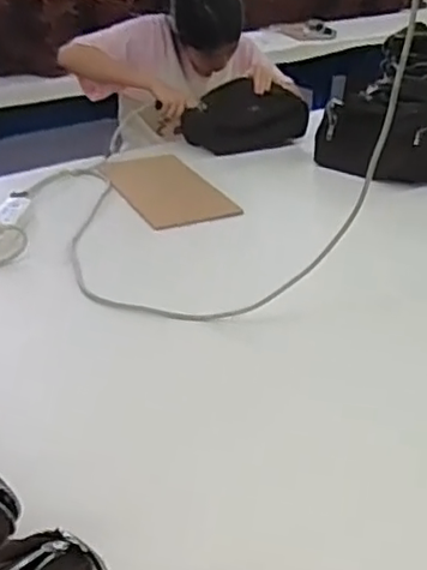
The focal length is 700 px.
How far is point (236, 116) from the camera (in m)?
1.690
